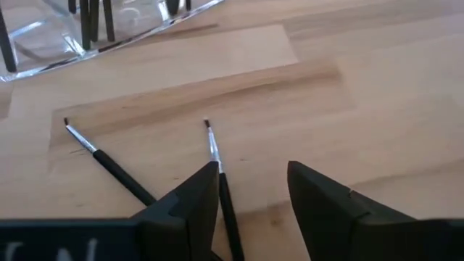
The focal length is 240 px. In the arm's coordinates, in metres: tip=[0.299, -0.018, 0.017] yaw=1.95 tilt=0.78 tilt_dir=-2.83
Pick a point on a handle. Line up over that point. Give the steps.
Handle: at (225, 194)
Spot straight below the gripper: (249, 185)
Offset right in the image ~ -0.013 m
Offset up in the image ~ -0.007 m
Image right, in the arm's axes = (cos(yaw), sin(yaw)) = (cos(1.95), sin(1.95)) = (-0.370, 0.929)
Image up, in the arm's axes = (-sin(yaw), cos(yaw)) = (-0.929, -0.370)
Move = offset right * image right + offset up * image up = -0.013 * (-0.370, 0.929) + (-0.007) * (-0.929, -0.370) = (0.011, -0.009) m
New position = tip + move = (0.299, -0.018) + (0.011, -0.009) = (0.310, -0.027) m
Length of the move = sqrt(0.011**2 + (-0.009)**2) = 0.014 m
Lined up already (within 0.02 m)? 0.014 < 0.02, so yes
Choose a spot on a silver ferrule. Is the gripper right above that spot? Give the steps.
Silver ferrule: at (81, 138)
Spot straight below the gripper: (249, 185)
Offset right in the image ~ -0.101 m
Offset up in the image ~ 0.027 m
Image right, in the arm's axes = (cos(yaw), sin(yaw)) = (cos(1.95), sin(1.95)) = (-0.370, 0.929)
Image up, in the arm's axes = (-sin(yaw), cos(yaw)) = (-0.929, -0.370)
Move = offset right * image right + offset up * image up = -0.101 * (-0.370, 0.929) + 0.027 * (-0.929, -0.370) = (0.012, -0.104) m
New position = tip + move = (0.299, -0.018) + (0.012, -0.104) = (0.311, -0.122) m
Length of the move = sqrt(0.012**2 + (-0.104)**2) = 0.105 m
Lined up (within 0.02 m)? 0.105 >= 0.02, so no
